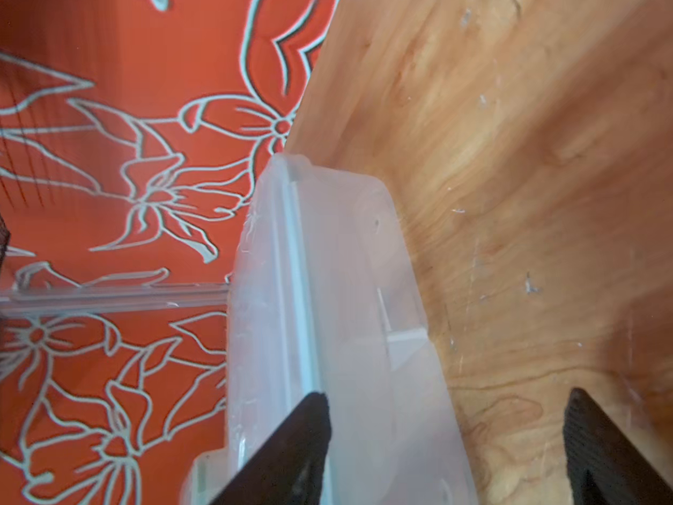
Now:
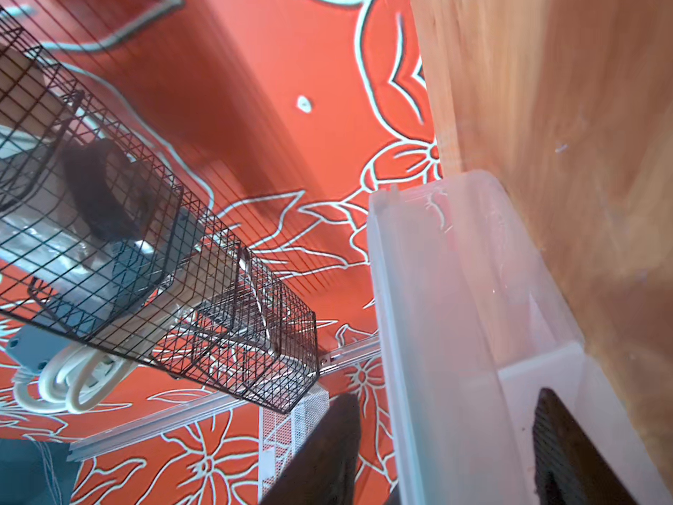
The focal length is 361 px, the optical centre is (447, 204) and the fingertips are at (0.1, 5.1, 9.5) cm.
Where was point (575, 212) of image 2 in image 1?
[449, 249]
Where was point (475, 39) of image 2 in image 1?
[414, 100]
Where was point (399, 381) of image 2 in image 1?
[303, 324]
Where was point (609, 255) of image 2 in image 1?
[464, 281]
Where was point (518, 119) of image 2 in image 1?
[429, 175]
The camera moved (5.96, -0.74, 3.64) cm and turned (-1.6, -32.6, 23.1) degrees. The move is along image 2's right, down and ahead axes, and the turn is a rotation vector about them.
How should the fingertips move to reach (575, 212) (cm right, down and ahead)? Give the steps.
Match in image 1: (449, 249)
Lens distortion: small
Corrected for the turn = (449, 249) rotated by (1.6, 32.6, -23.1) degrees = (695, 194)
Disparity in x = 695 - 575 = 120 px
Pixels from centre = 695 - 447 = 248 px
Depth = (focal length * move right - pixels from centre * move ahead) / disparity = (361 * 5.96 - 248 * 3.64) / 120 = (2151.56 - 902.72) / 120 = 1248.84 / 120 = 10.4 cm
Right of the camera = (x - centre x) * depth / focal length = (575 - 447) * 10.4 / 361 = 3.7 cm
Down from the camera = (y - centre y) * depth / focal length = (212 - 204) * 10.4 / 361 = 0.2 cm
Offset = (right, down, depth) - fingertips = (3.7, 0.2, 10.4) - (0.1, 5.1, 9.5) = (3.6, -4.9, 0.9) cm
Is that point where the fingertips would close? no
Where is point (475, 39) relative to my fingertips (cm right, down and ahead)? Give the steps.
Match in image 1: (414, 100)
Lens distortion: small
Corrected for the turn = (414, 100) rotated by (1.6, 32.6, -23.1) degrees = (581, 59)
Disparity in x = 581 - 475 = 106 px
Pixels from centre = 581 - 447 = 134 px
Depth = (focal length * move right - pixels from centre * move ahead) / disparity = (361 * 5.96 - 134 * 3.64) / 106 = (2151.56 - 487.76) / 106 = 1663.8 / 106 = 15.7 cm
Right of the camera ~ 1.2 cm
Down from the camera ~ -6.7 cm
Offset = (right, down, depth) - fingertips = (1.2, -6.7, 15.7) - (0.1, 5.1, 9.5) = (1.1, -11.8, 6.2) cm
Is that point where the fingertips would close? no
